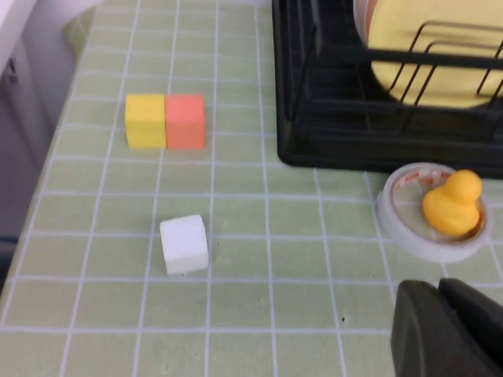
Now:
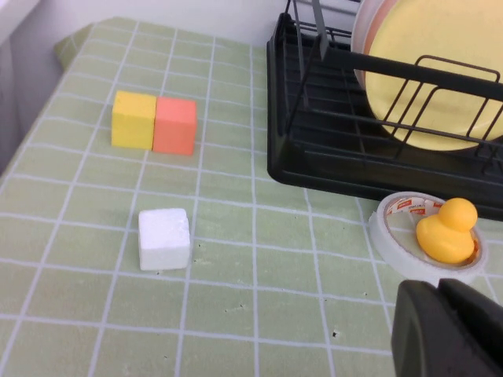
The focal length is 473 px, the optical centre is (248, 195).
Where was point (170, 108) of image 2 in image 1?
[178, 108]
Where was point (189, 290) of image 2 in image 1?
[211, 289]
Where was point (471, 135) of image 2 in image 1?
[482, 92]
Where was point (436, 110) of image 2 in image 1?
[444, 71]
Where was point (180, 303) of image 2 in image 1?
[204, 303]
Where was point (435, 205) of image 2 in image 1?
[443, 175]
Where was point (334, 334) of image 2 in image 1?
[343, 319]
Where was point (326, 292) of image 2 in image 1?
[336, 278]
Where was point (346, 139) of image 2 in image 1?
[353, 115]
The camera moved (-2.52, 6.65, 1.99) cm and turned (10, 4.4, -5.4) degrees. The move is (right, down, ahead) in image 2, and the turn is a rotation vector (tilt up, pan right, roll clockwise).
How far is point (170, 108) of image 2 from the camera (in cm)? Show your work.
Same point in image 1: (178, 108)
Lens distortion: small
Without the rotation = (178, 108) rotated by (-10, -4.4, 5.4) degrees = (147, 183)
Disparity in y = 183 - 108 = 75 px
Pixels from centre = 183 - 195 = -12 px
Depth = (focal length * move down - pixels from centre * move ahead) / disparity = (473 * 6.65 - (-12) * 1.99) / 75 = (3145.45 - (-23.88)) / 75 = 3169.33 / 75 = 42.3 cm
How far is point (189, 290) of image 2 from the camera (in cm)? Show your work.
Same point in image 1: (211, 289)
Lens distortion: small
Without the rotation = (211, 289) rotated by (-10, -4.4, 5.4) degrees = (158, 374)
Disparity in y = 374 - 290 = 84 px
Pixels from centre = 374 - 195 = 179 px
Depth = (focal length * move down - pixels from centre * move ahead) / disparity = (473 * 6.65 - 179 * 1.99) / 84 = (3145.45 - 356.21) / 84 = 2789.24 / 84 = 33.2 cm
